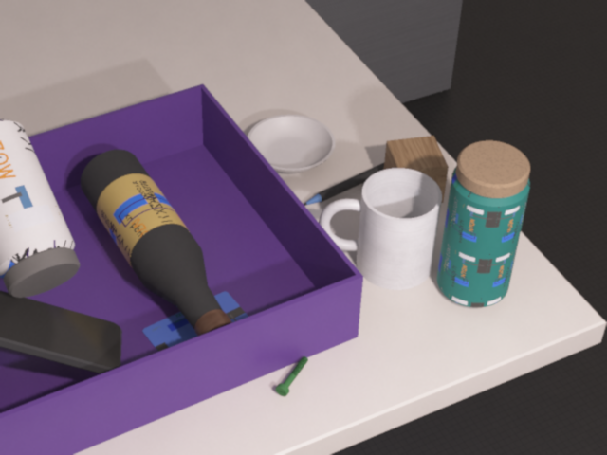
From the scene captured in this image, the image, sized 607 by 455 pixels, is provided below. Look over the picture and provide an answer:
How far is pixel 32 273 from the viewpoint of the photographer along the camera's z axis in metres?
0.958

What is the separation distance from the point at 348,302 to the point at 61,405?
0.253 meters

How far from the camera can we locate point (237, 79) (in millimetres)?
1322

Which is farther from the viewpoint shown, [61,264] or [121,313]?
[121,313]

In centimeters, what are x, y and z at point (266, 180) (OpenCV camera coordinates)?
(-3.4, -4.3, 111.3)

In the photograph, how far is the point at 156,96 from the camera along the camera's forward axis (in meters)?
1.295

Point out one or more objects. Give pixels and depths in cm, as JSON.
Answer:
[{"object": "bolt", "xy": [288, 381], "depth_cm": 100.3}]

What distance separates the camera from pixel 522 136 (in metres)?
2.544

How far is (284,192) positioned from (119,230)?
15.0cm

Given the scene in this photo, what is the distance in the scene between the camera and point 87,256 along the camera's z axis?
1.111m

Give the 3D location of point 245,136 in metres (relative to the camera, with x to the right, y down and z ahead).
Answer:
(-0.054, -0.084, 1.130)

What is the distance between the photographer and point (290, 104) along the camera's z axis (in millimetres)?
1291

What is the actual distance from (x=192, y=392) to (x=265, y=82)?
0.448 meters

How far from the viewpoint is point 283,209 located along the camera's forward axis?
1.098 metres

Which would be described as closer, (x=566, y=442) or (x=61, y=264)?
(x=61, y=264)

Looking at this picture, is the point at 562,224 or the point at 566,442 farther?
the point at 562,224

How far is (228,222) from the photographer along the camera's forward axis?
115.0cm

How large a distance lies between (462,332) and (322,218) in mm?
158
